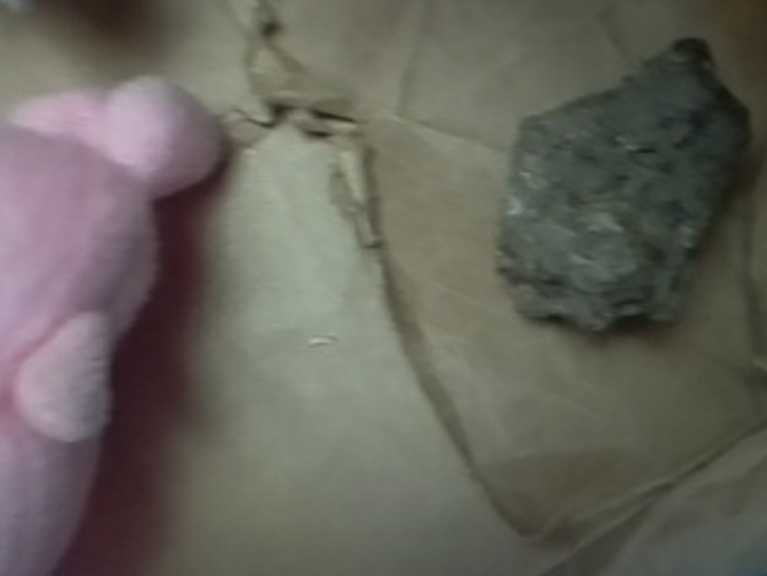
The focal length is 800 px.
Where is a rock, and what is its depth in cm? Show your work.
Position in the image: (620, 173)
Edge pixels: (559, 319), (670, 47)
Span in the image = sqrt((670 - 559)**2 + (319 - 47)**2) = 294 px
Physical span ~ 4.0 cm
Depth = focal length * physical span / span in the image = 800 * 4.0 / 294 = 10.9 cm
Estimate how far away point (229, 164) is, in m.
0.130
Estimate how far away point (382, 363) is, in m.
0.131
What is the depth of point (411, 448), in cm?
13.1
